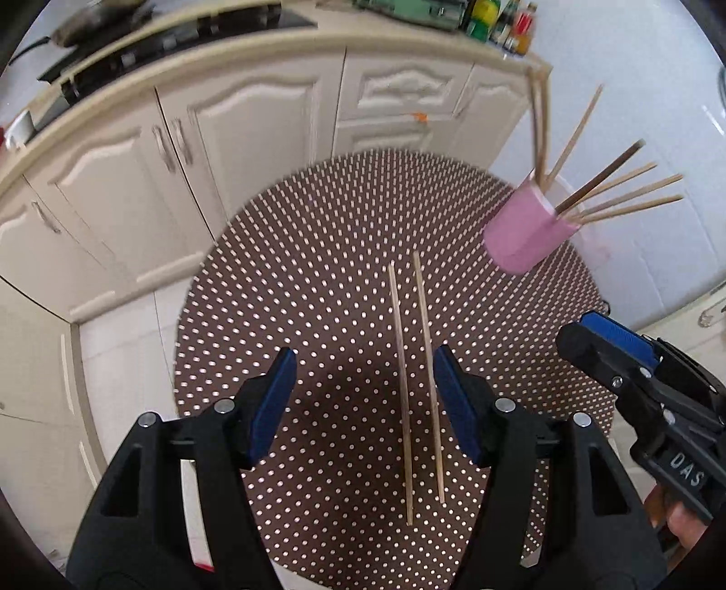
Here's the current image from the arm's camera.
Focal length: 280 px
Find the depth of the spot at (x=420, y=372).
Approximately 23.6 cm
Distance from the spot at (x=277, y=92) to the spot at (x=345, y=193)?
Approximately 37.8 cm
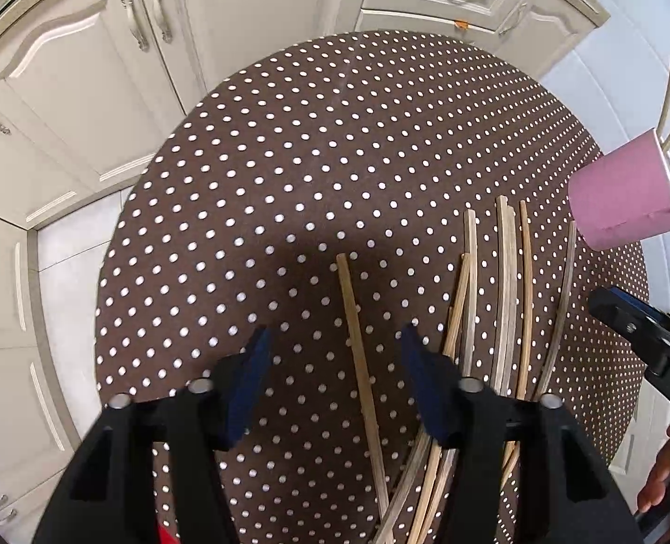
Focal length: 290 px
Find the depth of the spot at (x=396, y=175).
Approximately 15.6 cm
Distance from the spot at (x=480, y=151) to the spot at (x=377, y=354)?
Approximately 15.1 cm
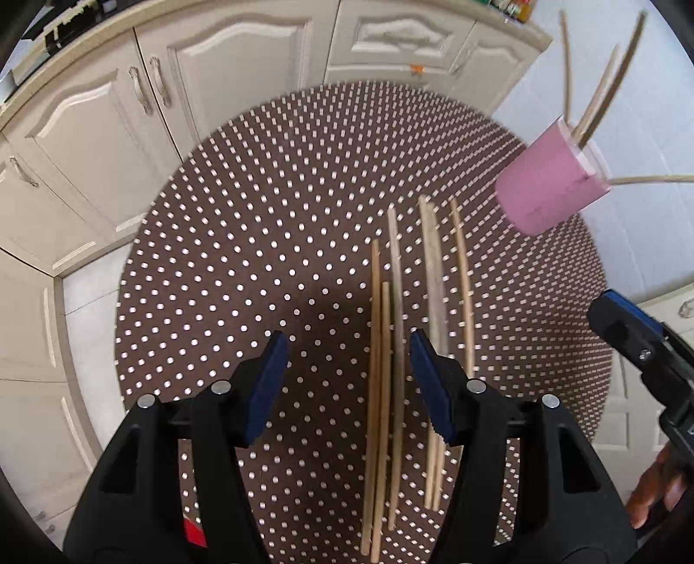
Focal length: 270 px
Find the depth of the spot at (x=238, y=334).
Approximately 15.5 cm
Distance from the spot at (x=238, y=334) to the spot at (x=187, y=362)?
Approximately 4.1 cm
